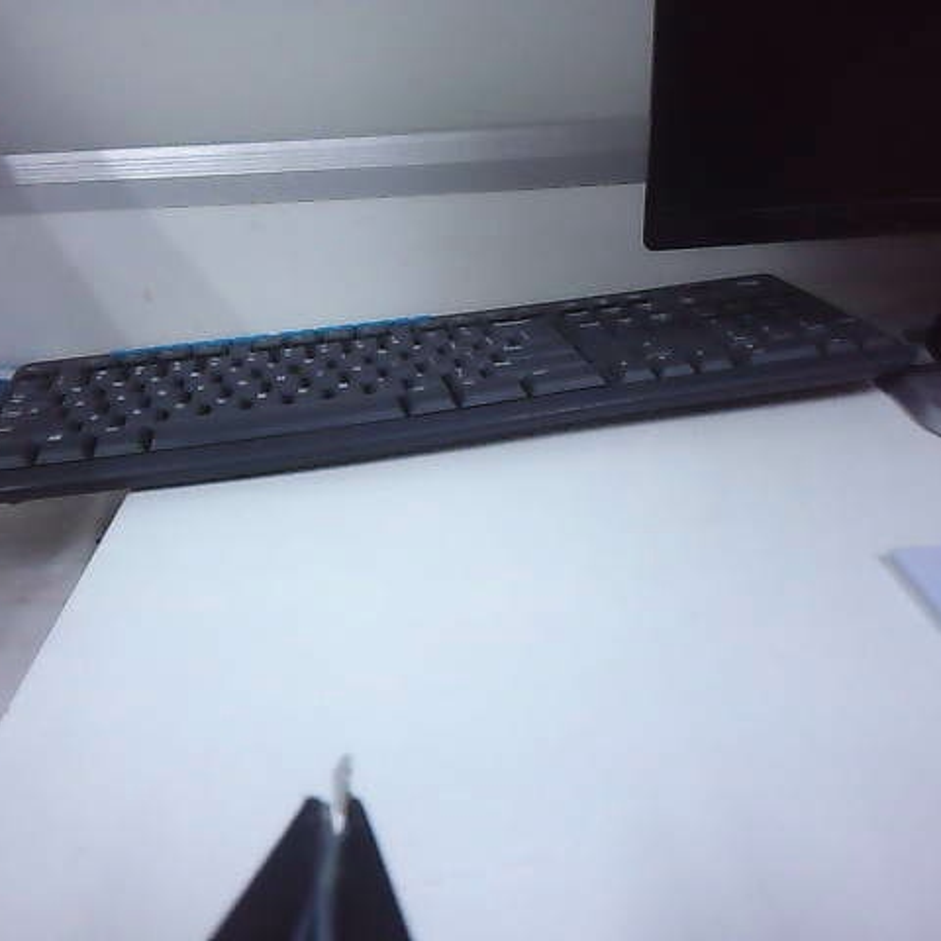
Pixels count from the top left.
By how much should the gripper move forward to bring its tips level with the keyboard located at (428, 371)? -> Along the gripper's pointing direction, the keyboard located at (428, 371) lies ahead of the fingertips by 33.9 centimeters.
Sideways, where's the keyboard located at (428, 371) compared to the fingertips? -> Lining my fingers up with the keyboard located at (428, 371) takes a sideways move of 0.8 centimeters right.
